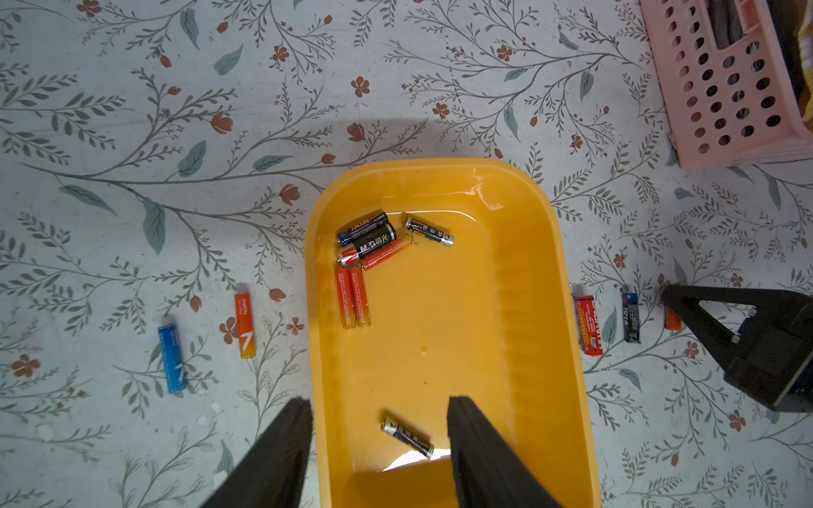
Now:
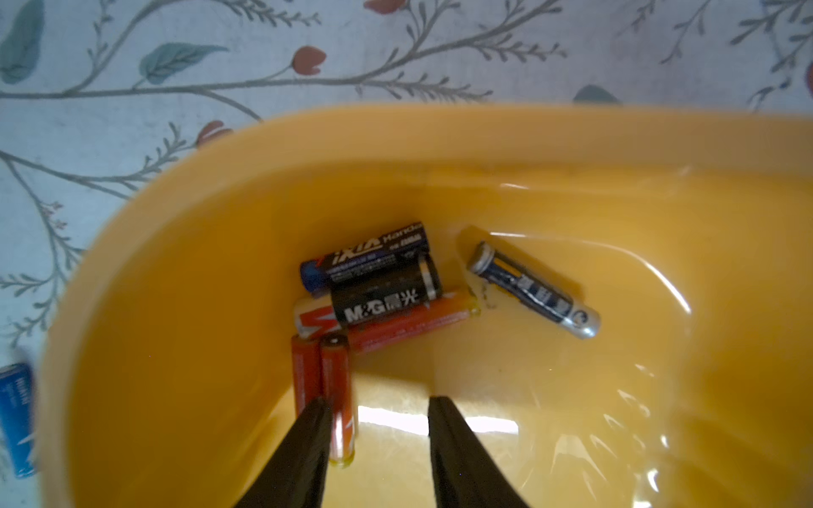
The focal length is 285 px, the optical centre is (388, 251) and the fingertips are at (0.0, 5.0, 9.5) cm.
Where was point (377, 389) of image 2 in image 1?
[378, 286]
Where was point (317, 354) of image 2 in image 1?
[348, 272]
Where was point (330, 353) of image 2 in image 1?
[354, 270]
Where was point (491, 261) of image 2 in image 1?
[411, 221]
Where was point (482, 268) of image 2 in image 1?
[408, 225]
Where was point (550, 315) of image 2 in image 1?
[436, 239]
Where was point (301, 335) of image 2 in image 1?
[342, 262]
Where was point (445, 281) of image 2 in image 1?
[396, 231]
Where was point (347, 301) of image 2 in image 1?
[360, 243]
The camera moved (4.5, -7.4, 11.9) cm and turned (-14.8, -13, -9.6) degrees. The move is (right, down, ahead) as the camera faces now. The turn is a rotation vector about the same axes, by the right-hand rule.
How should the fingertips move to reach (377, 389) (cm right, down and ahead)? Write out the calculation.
Same point in image 1: (378, 286)
Lens distortion: small
With the camera's turn undone = (378, 286) rotated by (14.8, 13, 9.6) degrees = (444, 215)
Parallax in y = 215 - 389 = -174 px
Pixels from centre = 215 - 251 = -36 px
Depth = (focal length * move down - pixels from centre * move ahead) / parallax = (285 * (-7.4) - (-36) * 11.9) / (-174) = (-2109 - (-428.4)) / (-174) = -1680.6 / (-174) = 9.7 cm
Right of the camera ≈ -0.4 cm
Down from the camera ≈ 4.4 cm
Offset = (right, down, depth) - fingertips = (-0.4, 4.4, 9.7) - (0.0, 5.0, 9.5) = (-0.4, -0.6, 0.2) cm
Between the fingers? yes
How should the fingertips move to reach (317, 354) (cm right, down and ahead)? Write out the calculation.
Same point in image 1: (348, 272)
Lens distortion: small
With the camera's turn undone = (348, 272) rotated by (14.8, 13, 9.6) degrees = (416, 196)
Parallax in y = 196 - 354 = -158 px
Pixels from centre = 196 - 251 = -55 px
Depth = (focal length * move down - pixels from centre * move ahead) / parallax = (285 * (-7.4) - (-55) * 11.9) / (-158) = (-2109 - (-654.5)) / (-158) = -1454.5 / (-158) = 9.2 cm
Right of the camera ≈ -2.3 cm
Down from the camera ≈ 3.1 cm
Offset = (right, down, depth) - fingertips = (-2.3, 3.1, 9.2) - (0.0, 5.0, 9.5) = (-2.3, -1.9, -0.3) cm
Between the fingers? no
